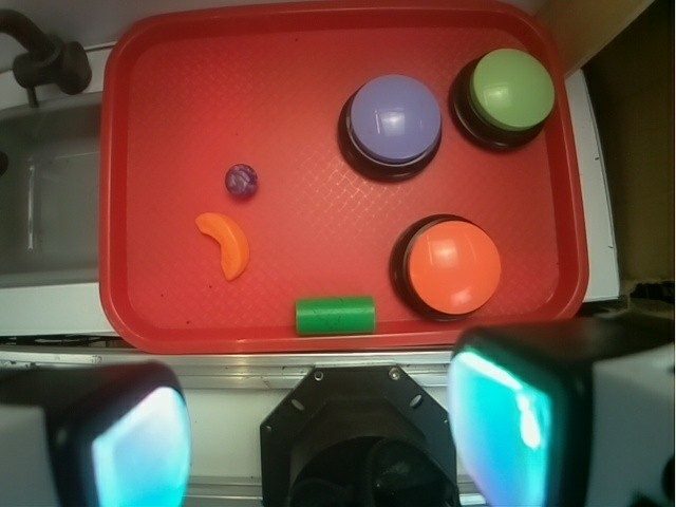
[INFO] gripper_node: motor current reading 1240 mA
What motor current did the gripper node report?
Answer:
The gripper node reported a motor current of 1240 mA.
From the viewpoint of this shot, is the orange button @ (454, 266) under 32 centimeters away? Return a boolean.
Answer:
True
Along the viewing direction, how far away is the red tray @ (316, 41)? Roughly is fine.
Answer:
The camera sees the red tray @ (316, 41) at a depth of 30 centimeters.
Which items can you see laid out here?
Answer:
I can see a purple button, a green button, an orange button, a small purple ball, a curved orange piece and a green cylinder.
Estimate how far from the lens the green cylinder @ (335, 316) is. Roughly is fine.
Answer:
The camera sees the green cylinder @ (335, 316) at a depth of 26 centimeters.
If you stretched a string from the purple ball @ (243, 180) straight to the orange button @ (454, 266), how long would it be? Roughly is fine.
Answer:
The Euclidean distance from the purple ball @ (243, 180) to the orange button @ (454, 266) measures 17 centimeters.
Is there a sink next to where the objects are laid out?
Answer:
Yes, part of a sink can be seen on the left side.
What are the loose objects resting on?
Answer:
They are resting on a red tray with a raised rim.
